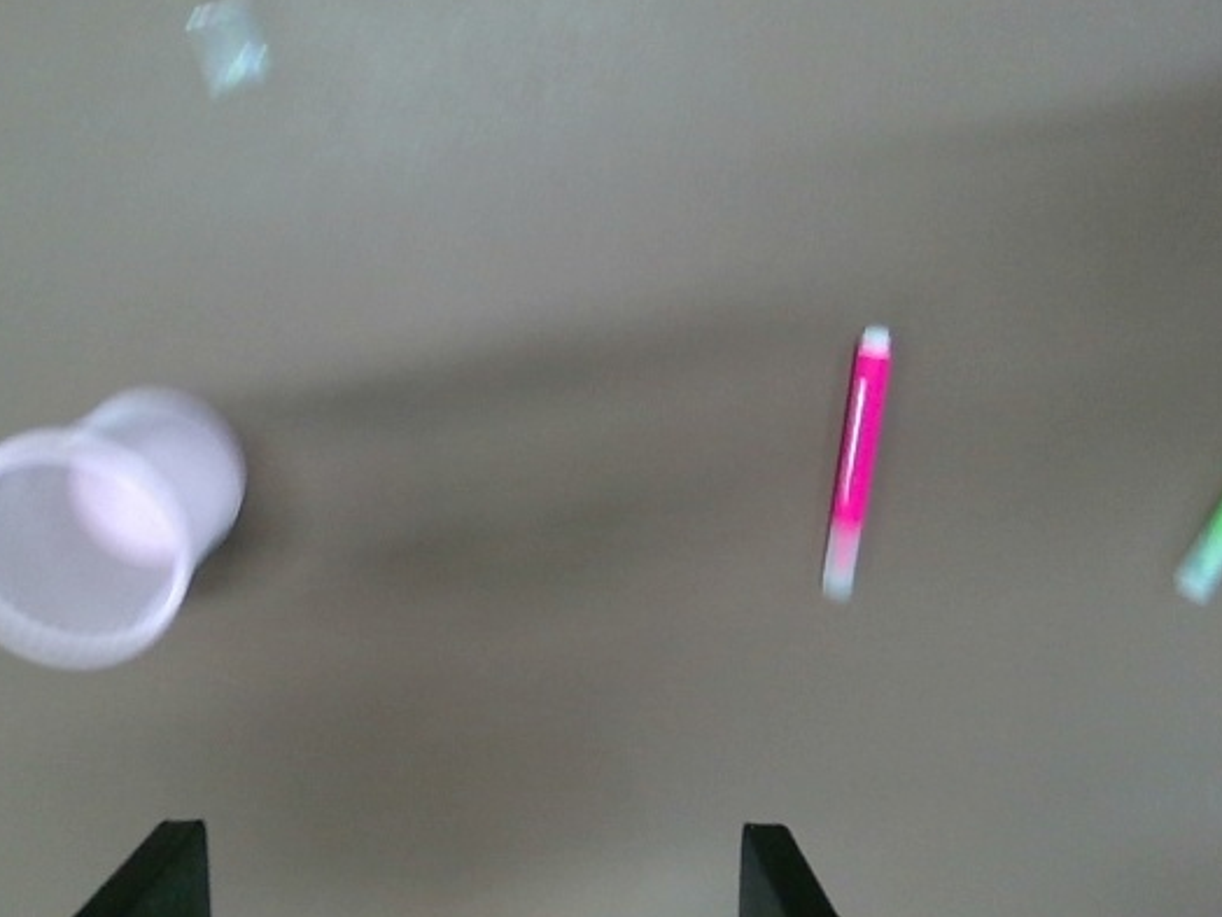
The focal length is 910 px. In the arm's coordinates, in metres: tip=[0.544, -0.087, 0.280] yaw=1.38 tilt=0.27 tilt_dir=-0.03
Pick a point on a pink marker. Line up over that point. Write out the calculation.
Pink marker: at (871, 362)
Spot straight below the gripper: (485, 426)
Error right in the picture ≈ 0.184 m
Error up in the picture ≈ 0.027 m
Picture right, in the arm's axes = (cos(yaw), sin(yaw)) = (cos(1.38), sin(1.38)) = (0.190, 0.982)
Picture up, in the arm's axes = (-sin(yaw), cos(yaw)) = (-0.982, 0.190)
Move = error right × picture right + error up × picture up = 0.184 × (0.190, 0.982) + 0.027 × (-0.982, 0.190) = (0.008, 0.186) m
Goal = tip + move = (0.544, -0.087) + (0.008, 0.186) = (0.552, 0.099) m
Distance to move = √(0.008² + 0.186²) = 0.186 m
Lined up already (within 0.02 m)? 0.186 ≥ 0.02, so no
